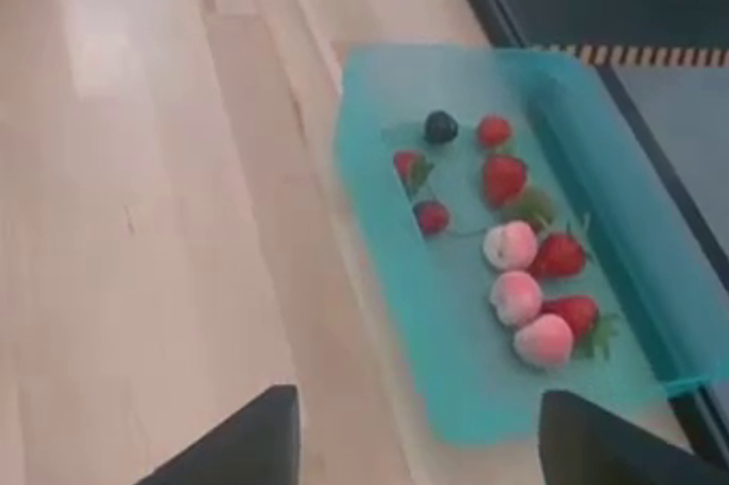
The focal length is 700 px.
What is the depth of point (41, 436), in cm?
32.9
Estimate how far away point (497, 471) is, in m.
0.394
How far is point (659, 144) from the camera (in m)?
2.010
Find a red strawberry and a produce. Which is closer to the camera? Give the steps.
Red strawberry: at (503, 167), depth ≈ 47.7 cm
Produce: at (518, 295), depth ≈ 42.6 cm
Comparison: 42.6 < 47.7
Closer: produce
